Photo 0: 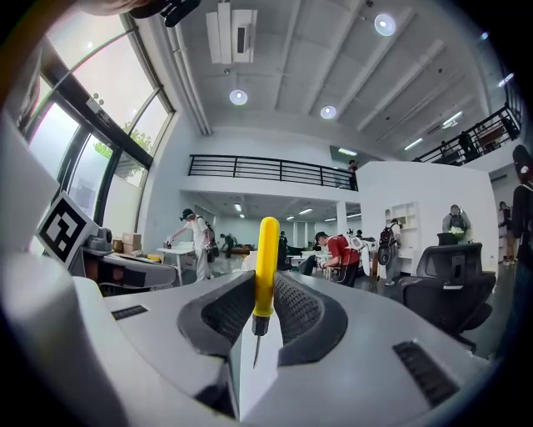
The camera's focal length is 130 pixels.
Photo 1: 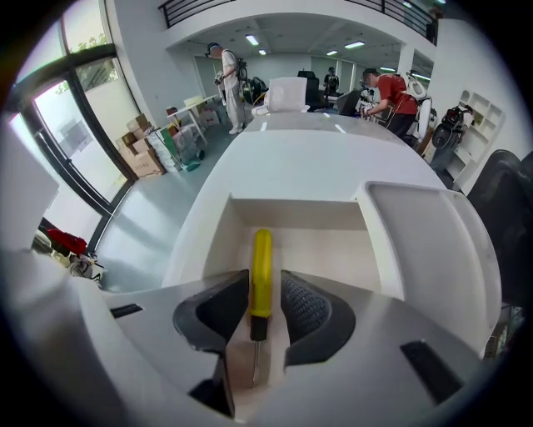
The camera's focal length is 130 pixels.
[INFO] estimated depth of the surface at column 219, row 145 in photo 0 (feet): 13
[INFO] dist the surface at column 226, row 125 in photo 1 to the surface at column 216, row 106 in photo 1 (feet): 3
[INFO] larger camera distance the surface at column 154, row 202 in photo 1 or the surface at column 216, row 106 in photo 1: surface at column 216, row 106 in photo 1
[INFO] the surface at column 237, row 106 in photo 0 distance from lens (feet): 13
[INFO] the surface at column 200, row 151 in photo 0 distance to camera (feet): 12
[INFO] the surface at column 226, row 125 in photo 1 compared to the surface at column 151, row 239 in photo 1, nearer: surface at column 151, row 239 in photo 1
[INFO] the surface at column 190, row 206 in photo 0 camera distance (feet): 14
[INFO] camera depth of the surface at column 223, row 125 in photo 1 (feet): 9
